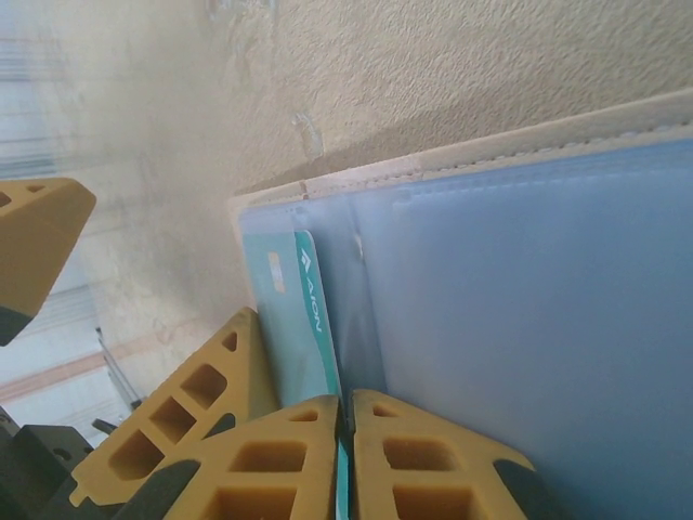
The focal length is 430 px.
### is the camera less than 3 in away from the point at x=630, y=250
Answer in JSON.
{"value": true}

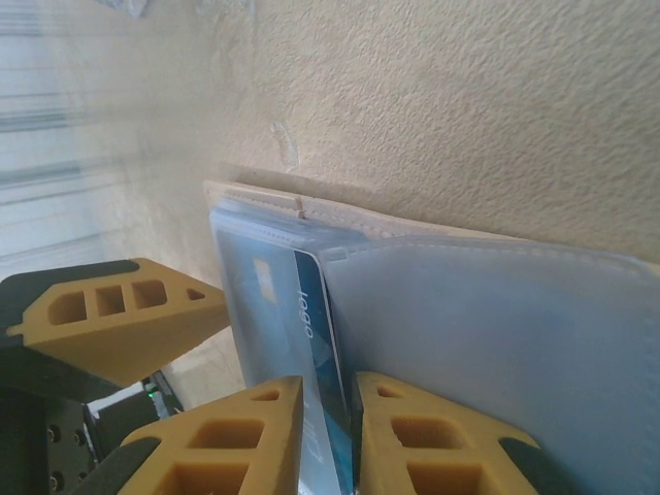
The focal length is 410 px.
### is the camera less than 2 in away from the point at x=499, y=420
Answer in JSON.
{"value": false}

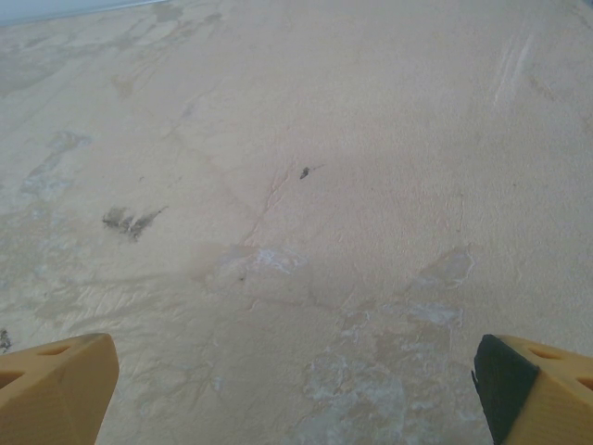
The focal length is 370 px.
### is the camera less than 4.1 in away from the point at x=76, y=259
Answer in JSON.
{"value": false}

